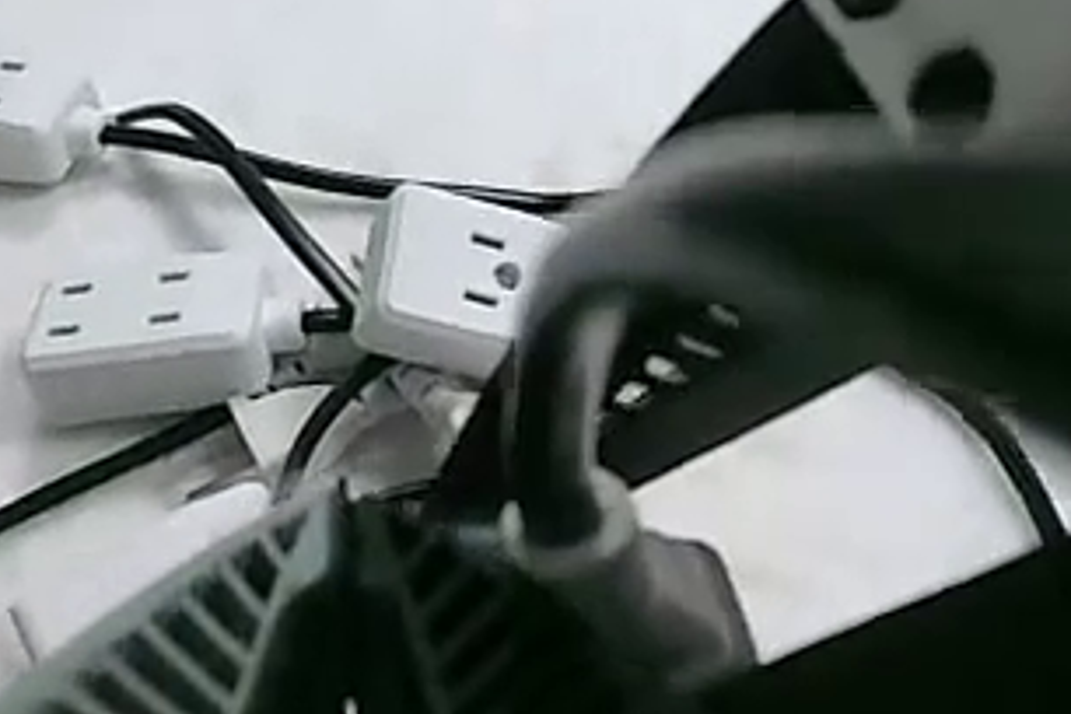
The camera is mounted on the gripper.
Input: Suppose a toss meant for the white connector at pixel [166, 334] hit the plug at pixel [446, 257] instead. Did it go wide to the left or right of the target, as seen by the camera?
Output: Right.
Input: If the camera were centred on the plug and should pan to centre the white connector, which pan direction would be an error, right or left?
Output: Right.
